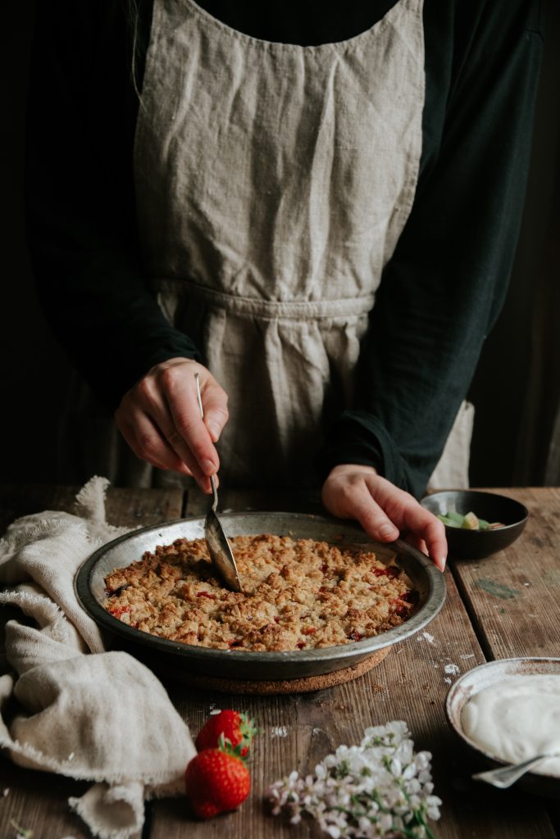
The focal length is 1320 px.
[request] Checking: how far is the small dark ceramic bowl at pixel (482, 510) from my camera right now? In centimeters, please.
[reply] It's roughly 130.4 centimeters from the lens.
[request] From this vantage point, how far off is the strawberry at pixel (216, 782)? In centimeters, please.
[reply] Its depth is about 83.7 centimeters.
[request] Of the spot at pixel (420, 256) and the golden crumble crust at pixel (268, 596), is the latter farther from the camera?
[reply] No
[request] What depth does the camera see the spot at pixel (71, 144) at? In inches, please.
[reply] The depth is 52.7 inches.
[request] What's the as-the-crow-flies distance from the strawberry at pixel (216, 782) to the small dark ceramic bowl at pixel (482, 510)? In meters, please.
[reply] Roughly 0.544 meters in a straight line.
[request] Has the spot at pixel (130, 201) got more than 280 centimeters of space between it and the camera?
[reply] No
